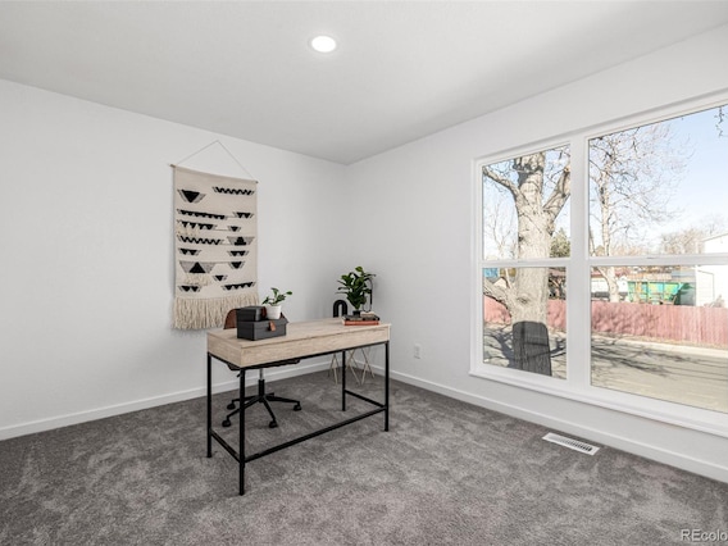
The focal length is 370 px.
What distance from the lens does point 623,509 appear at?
1892mm

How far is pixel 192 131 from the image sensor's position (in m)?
3.45

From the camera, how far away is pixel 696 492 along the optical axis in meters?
2.03

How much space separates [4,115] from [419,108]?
312 centimetres

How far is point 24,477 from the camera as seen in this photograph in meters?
2.07

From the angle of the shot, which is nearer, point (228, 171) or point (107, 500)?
point (107, 500)

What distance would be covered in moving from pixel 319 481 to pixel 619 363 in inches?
86.7

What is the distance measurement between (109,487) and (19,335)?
1.47 meters

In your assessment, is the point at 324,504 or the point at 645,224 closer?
the point at 324,504

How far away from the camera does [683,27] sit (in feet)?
7.07

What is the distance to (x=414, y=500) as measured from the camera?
1.93m

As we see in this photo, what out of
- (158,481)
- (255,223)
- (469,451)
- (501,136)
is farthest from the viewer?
(255,223)

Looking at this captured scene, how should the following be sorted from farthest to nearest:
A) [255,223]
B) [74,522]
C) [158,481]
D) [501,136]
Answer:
[255,223] → [501,136] → [158,481] → [74,522]

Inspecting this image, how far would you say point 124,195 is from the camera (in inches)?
121

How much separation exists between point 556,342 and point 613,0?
2.22 meters

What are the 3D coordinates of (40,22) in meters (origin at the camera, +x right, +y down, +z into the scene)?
(-1.81, -1.40, 2.00)

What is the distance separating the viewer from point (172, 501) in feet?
6.15

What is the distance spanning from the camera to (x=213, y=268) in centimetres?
352

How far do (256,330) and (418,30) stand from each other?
1949 mm

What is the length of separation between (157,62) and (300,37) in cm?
102

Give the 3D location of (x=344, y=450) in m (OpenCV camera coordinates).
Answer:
(-0.13, 1.18, 2.45)

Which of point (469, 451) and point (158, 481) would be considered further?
point (469, 451)

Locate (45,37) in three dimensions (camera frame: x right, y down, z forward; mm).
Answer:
(-1898, -1401, 2133)
